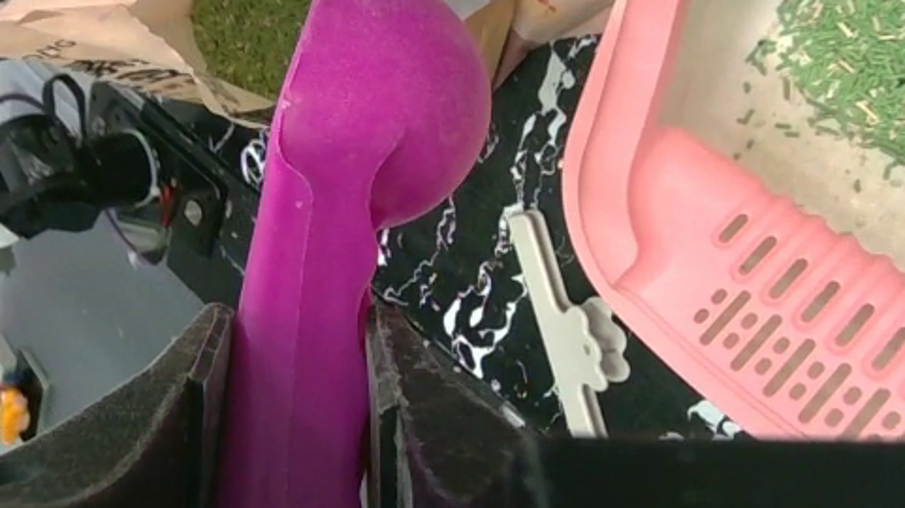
Is the litter box at (772, 273) most distant from the right or left edge of the photo?
A. left
B. right

A. left

Cutting the print down the middle and keeping only the left piece, would you still have most of the litter box at (772, 273)?
A. yes
B. no

B. no

